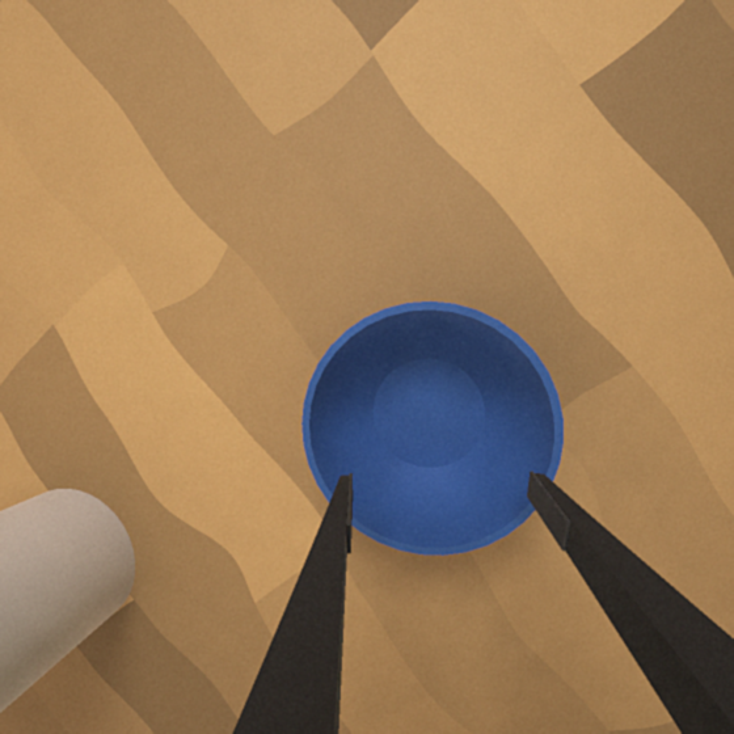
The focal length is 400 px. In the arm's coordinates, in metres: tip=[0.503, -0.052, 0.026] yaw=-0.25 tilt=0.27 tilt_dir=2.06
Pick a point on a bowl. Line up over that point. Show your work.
Bowl: pixel (433, 426)
Going straight down, the gripper lands at: (440, 440)
Gap right in the picture ≈ -0.003 m
Gap up in the picture ≈ 0.007 m
Picture right, in the arm's axes = (cos(yaw), sin(yaw)) = (cos(-0.25), sin(-0.25)) = (0.969, -0.247)
Picture up, in the arm's axes = (-sin(yaw), cos(yaw)) = (0.247, 0.969)
Move = gap right × picture right + gap up × picture up = -0.003 × (0.969, -0.247) + 0.007 × (0.247, 0.969) = (-0.001, 0.008) m
Goal = tip + move = (0.503, -0.052) + (-0.001, 0.008) = (0.502, -0.044) m
Distance to move = √((-0.001)² + 0.008²) = 0.008 m
Lined up already (within 0.02 m)? 0.008 < 0.02, so yes
